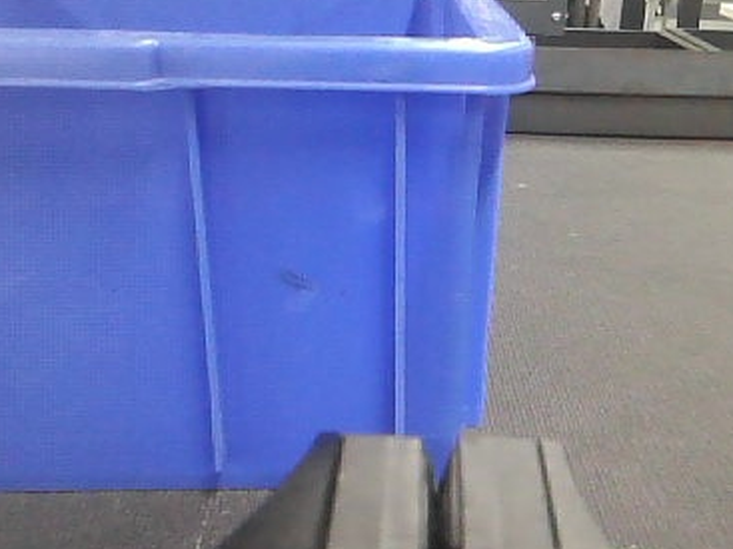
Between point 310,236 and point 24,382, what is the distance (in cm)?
11.5

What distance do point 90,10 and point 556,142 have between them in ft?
1.386

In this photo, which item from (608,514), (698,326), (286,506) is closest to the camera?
(286,506)

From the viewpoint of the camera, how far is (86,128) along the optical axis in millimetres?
315

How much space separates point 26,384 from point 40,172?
8.0cm

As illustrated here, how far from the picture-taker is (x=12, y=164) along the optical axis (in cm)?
32.0

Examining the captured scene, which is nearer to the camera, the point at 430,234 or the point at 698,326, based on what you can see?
the point at 430,234

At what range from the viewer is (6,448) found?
1.200 feet

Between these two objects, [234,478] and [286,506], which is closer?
[286,506]

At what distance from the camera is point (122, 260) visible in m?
0.336

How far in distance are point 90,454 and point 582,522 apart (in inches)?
11.78

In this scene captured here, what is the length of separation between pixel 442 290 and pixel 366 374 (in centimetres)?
4.2

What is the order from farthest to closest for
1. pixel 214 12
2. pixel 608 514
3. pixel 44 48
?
1. pixel 214 12
2. pixel 608 514
3. pixel 44 48

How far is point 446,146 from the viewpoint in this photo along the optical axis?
0.321m

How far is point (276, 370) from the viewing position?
355mm

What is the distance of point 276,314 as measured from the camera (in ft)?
1.135

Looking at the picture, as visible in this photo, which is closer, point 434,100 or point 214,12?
point 434,100

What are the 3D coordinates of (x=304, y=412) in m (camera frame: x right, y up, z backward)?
(-0.023, -0.051, -0.363)

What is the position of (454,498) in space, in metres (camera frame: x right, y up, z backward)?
(0.009, -0.024, -0.103)

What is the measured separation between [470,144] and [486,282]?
6.0 centimetres

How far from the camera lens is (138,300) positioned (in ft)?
1.122

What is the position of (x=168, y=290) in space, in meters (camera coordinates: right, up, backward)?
(-0.067, -0.006, -0.341)

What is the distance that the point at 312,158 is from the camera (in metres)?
0.322
